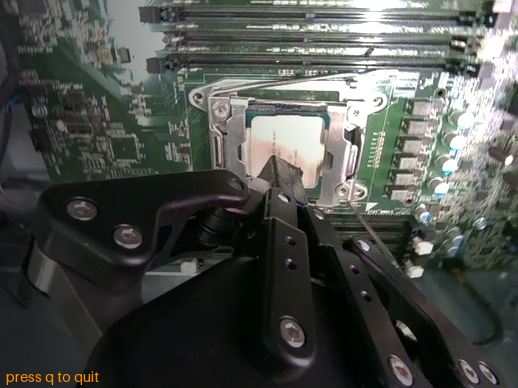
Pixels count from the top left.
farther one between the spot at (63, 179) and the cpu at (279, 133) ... the spot at (63, 179)
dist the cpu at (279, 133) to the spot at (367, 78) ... 53 mm
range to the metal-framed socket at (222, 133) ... 178 mm
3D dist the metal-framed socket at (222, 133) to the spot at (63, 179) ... 107 mm
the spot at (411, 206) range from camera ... 204 mm
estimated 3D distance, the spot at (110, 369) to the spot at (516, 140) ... 221 mm
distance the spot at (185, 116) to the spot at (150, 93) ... 22 mm
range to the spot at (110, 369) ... 51 mm
